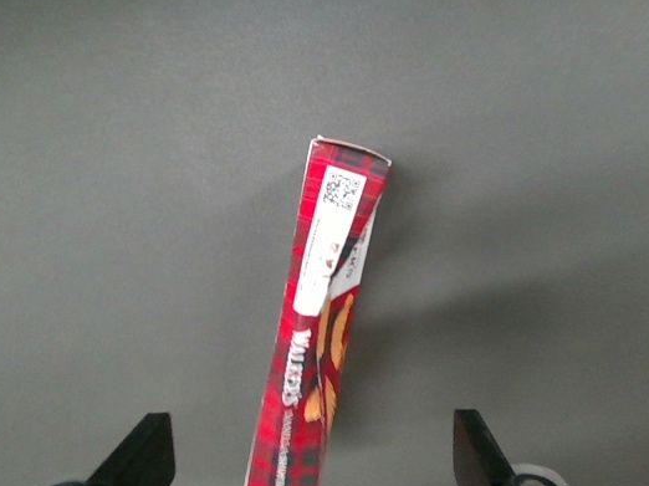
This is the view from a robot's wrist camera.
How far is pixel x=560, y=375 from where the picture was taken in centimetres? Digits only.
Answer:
34.4
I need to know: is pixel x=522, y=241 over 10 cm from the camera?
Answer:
yes
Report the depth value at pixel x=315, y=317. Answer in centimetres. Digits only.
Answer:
23.7
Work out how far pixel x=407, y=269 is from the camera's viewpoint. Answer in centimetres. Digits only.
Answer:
34.1
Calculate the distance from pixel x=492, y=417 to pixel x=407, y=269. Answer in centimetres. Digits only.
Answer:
13.3
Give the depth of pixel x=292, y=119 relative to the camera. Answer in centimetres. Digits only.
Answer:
33.1
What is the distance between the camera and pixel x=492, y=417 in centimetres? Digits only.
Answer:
35.5
